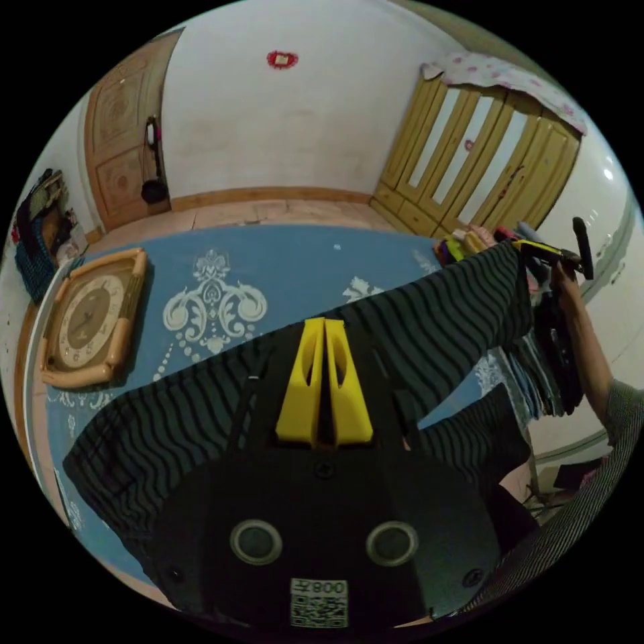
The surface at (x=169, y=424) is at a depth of 240 mm.
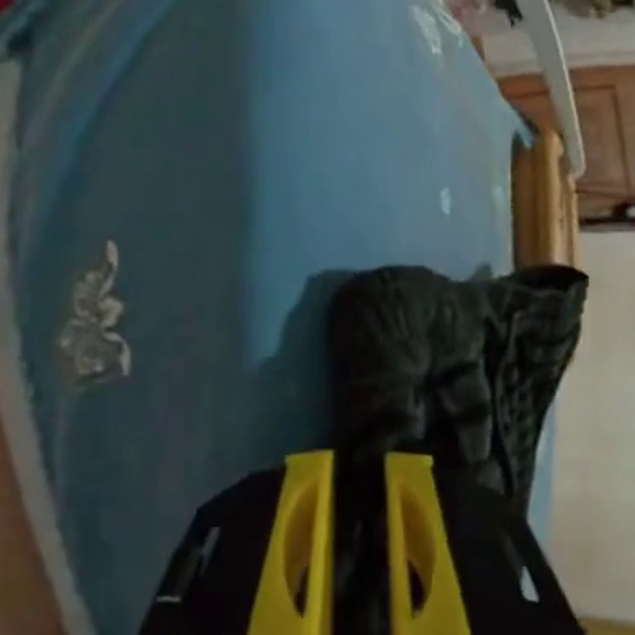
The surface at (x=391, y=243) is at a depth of 373 mm.
